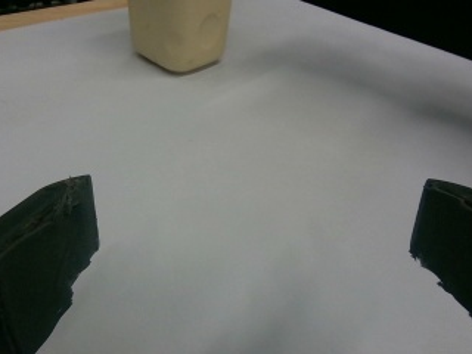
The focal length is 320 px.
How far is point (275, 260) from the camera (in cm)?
18.7
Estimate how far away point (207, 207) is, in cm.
20.8
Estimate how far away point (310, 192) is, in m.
0.231
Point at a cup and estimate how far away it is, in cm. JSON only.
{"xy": [180, 33], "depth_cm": 29.3}
